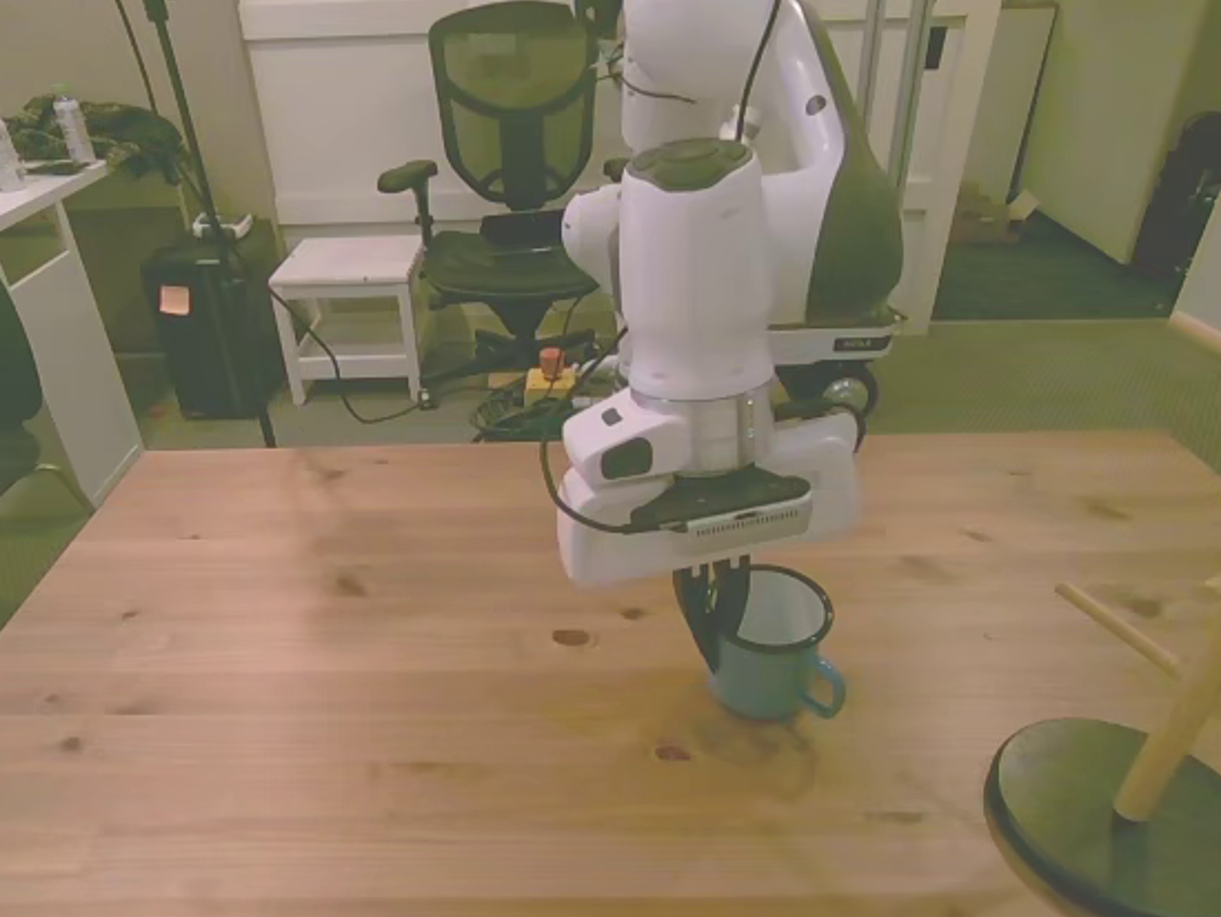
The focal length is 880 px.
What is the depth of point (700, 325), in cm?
48.2
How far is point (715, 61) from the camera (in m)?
0.638
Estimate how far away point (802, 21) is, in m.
0.612
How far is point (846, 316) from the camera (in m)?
0.556
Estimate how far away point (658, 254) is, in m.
0.474
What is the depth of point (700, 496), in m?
0.559
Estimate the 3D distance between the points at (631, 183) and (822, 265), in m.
0.137
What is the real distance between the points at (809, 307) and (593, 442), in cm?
16.6
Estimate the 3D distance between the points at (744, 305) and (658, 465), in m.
0.104
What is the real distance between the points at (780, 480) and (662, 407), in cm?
10.5
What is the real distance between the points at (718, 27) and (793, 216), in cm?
18.7
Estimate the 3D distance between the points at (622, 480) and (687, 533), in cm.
6.9
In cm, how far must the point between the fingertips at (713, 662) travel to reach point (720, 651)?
1.8
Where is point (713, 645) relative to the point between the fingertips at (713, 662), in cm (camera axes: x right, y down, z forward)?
-0.4, -1.6, -2.1
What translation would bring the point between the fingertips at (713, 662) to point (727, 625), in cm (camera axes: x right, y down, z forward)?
0.4, -3.1, -2.6
